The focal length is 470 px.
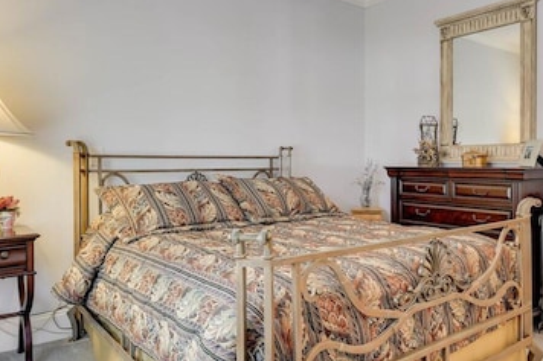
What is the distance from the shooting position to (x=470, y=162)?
3774mm

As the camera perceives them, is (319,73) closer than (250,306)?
No

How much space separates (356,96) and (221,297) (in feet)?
12.2

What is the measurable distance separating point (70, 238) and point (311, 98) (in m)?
2.48

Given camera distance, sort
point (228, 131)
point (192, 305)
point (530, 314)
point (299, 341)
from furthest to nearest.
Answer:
point (228, 131), point (530, 314), point (192, 305), point (299, 341)

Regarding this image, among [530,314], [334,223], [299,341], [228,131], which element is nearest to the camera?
[299,341]

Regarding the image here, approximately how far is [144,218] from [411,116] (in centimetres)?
283

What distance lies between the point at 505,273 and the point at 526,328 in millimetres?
347

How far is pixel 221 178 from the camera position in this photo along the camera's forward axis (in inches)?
137

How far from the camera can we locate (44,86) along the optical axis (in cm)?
327

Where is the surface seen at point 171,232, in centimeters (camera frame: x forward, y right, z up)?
(287, -59, -31)

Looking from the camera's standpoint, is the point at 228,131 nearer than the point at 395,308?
No

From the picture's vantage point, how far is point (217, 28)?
401 cm

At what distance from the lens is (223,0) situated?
4041mm

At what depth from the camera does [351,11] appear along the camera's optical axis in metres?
4.92

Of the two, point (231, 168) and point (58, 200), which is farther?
point (231, 168)

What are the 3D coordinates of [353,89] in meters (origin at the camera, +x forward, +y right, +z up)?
(4.93, 0.86, 0.95)

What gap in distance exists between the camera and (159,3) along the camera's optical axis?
12.3 ft

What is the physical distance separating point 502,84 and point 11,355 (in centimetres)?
405

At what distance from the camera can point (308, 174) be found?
459 centimetres

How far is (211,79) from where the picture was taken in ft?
13.0

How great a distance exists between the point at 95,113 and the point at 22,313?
4.65 feet

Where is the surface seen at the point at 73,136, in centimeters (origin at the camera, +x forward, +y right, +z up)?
(338, -135, 30)
